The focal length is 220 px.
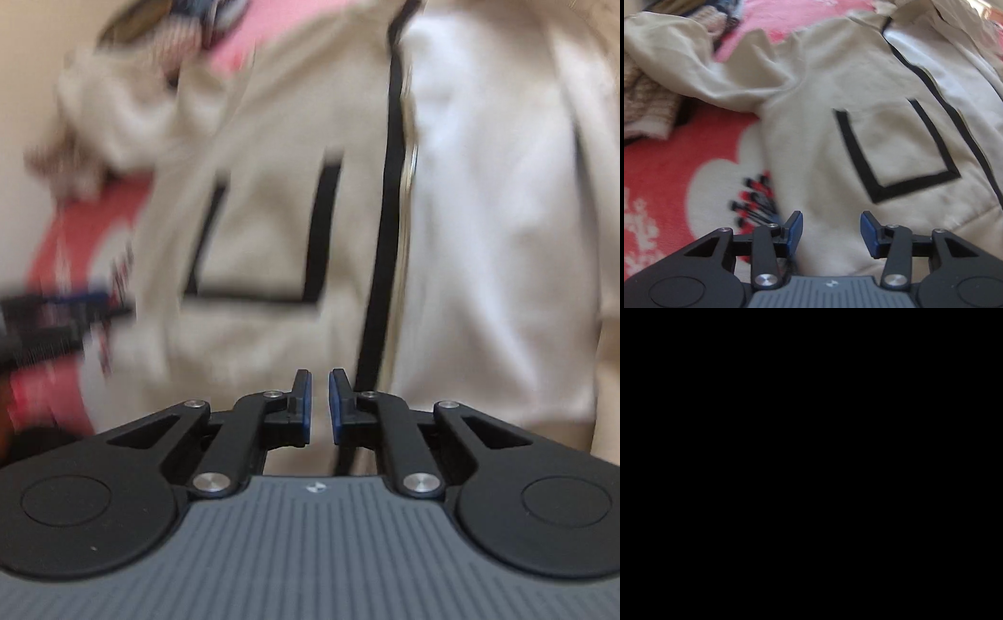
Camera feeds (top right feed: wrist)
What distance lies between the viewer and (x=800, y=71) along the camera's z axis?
0.322 metres

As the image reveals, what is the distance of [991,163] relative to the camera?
21.0 cm

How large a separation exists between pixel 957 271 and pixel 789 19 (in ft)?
1.877

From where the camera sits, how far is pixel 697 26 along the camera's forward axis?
294 mm

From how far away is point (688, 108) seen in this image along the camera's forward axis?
271mm

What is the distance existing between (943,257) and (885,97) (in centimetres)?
24.4

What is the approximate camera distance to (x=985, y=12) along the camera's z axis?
0.855 m

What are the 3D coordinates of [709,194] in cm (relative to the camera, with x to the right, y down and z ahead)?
(-11.0, 4.1, 21.0)

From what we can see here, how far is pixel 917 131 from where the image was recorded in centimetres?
23.5

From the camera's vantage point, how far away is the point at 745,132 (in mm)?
255

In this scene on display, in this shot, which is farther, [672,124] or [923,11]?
[923,11]

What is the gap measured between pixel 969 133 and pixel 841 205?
0.199 metres

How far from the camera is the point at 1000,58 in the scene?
429 mm

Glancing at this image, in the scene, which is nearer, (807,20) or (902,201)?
(902,201)

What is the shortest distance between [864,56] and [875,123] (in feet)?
0.541

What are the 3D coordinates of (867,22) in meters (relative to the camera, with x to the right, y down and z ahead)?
(0.106, -0.274, 0.384)

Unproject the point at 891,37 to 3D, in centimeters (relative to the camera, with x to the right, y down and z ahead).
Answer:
(16.0, -25.0, 39.7)

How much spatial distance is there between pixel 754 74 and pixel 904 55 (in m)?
0.270

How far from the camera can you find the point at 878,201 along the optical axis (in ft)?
0.643

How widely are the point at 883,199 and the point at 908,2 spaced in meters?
0.487

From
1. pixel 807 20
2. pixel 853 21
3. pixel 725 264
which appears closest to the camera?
pixel 725 264

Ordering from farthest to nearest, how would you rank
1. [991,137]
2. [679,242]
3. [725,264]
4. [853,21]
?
[853,21] → [991,137] → [679,242] → [725,264]
